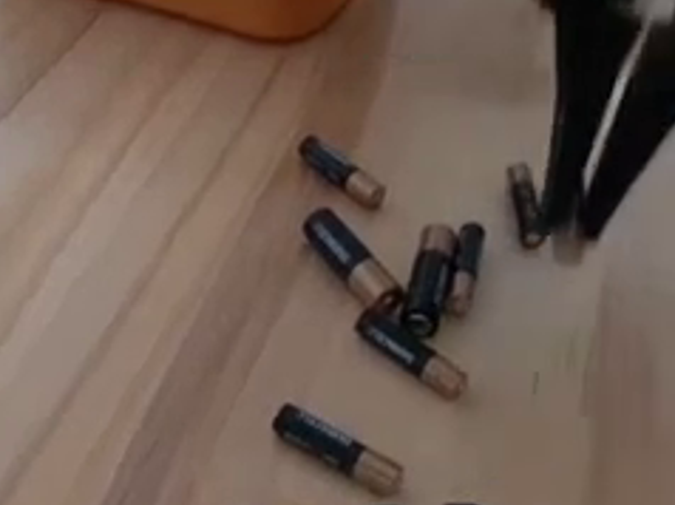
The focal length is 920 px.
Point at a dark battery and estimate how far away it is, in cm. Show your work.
Position in the image: (302, 426)
Edge pixels: (277, 414), (399, 485)
Size in the image = sqrt((399 - 277)**2 + (485 - 414)**2) = 141 px
Physical size ~ 4.4 cm
Depth = focal length * physical size / size in the image = 920 * 4.4 / 141 = 28.7 cm
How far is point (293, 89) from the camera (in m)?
0.42
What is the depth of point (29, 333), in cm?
31.0
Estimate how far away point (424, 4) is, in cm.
47.9
